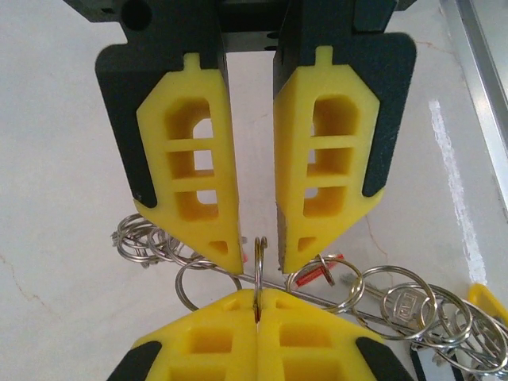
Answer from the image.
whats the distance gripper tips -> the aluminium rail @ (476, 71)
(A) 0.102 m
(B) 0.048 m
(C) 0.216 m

C

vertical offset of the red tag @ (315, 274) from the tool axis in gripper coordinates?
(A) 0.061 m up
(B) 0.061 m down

B

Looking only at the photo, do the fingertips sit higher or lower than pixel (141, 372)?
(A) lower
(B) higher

B

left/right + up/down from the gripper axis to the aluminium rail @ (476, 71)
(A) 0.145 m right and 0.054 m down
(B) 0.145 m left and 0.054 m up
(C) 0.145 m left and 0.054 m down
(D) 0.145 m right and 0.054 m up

D

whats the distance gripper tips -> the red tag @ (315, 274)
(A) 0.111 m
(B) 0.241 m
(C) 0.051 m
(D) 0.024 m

A

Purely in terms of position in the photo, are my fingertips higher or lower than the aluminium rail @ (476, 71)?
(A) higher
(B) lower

B

